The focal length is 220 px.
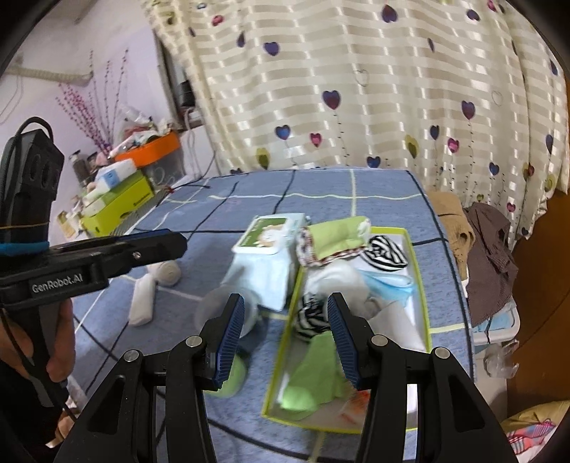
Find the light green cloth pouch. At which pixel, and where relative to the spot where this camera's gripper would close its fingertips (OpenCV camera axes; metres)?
(335, 237), offset (0.063, -0.043, 0.144)

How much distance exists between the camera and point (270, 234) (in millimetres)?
293

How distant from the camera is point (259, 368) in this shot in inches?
8.58

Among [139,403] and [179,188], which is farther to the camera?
[179,188]

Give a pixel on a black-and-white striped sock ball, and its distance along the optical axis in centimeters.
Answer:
(387,255), 28.6 centimeters

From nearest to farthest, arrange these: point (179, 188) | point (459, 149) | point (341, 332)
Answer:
point (341, 332) → point (459, 149) → point (179, 188)

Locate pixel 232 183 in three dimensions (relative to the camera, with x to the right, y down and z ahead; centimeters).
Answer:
(-16.0, -17.9, 64.2)

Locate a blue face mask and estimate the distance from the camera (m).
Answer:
(390, 281), 0.242 m

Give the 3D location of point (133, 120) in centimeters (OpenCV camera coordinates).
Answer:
(-61.7, -49.7, 63.6)

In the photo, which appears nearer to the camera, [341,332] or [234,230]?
[341,332]

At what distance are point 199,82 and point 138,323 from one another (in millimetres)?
671

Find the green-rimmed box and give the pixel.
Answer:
[422,285]

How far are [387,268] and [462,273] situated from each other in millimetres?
310

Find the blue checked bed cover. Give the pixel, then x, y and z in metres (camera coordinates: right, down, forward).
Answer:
(385,185), at (0.247, -0.139, 0.485)

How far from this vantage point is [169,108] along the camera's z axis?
695 millimetres

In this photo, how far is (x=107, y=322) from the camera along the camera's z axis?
29.4 cm

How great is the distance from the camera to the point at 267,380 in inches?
8.09

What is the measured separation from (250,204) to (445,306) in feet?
1.487

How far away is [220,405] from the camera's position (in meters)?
0.186

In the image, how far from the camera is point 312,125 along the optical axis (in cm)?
60.4

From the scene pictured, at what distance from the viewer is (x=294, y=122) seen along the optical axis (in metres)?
0.583

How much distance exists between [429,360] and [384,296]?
18.6 cm
